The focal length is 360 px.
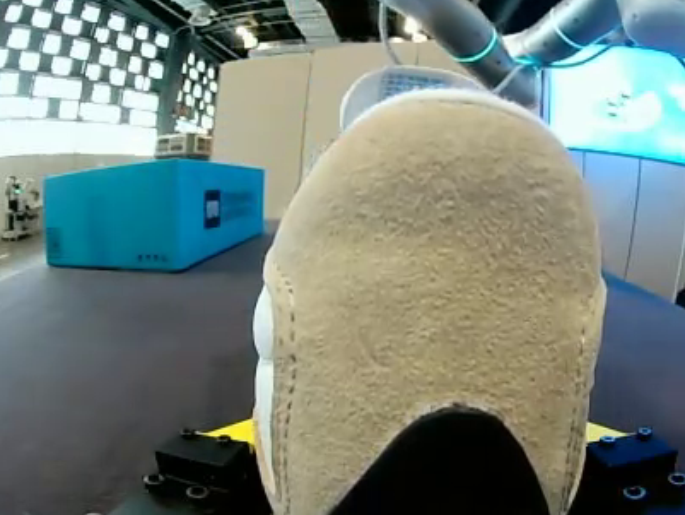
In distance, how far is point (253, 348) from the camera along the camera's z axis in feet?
0.780

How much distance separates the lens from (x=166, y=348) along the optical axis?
0.230 metres

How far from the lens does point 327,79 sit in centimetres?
232.7

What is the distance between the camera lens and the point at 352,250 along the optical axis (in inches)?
2.73

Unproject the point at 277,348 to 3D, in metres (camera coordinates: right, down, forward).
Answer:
(-0.014, 0.018, 0.071)

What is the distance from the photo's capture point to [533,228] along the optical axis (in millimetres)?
63

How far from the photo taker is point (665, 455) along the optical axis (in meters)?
0.051

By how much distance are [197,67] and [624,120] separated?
6646 millimetres

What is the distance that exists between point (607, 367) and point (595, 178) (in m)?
2.344

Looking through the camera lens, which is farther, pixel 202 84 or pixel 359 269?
pixel 202 84

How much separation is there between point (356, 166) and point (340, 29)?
656.8 centimetres

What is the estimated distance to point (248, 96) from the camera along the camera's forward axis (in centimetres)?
252.6

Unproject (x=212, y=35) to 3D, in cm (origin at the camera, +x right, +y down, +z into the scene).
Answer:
(-254.7, -393.9, 534.4)

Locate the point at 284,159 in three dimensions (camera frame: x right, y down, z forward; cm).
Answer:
(-43.6, -69.6, 253.3)

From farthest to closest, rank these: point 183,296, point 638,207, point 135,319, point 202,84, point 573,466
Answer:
point 202,84
point 638,207
point 183,296
point 135,319
point 573,466

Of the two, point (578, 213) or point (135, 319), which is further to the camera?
point (135, 319)

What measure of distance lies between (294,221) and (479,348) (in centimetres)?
4.5

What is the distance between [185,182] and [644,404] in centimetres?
50.6

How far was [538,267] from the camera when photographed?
6.3cm

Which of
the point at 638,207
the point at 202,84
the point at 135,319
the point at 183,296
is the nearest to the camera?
the point at 135,319

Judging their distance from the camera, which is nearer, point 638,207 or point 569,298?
point 569,298

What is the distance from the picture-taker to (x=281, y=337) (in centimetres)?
7.1

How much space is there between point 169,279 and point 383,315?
15.49 inches
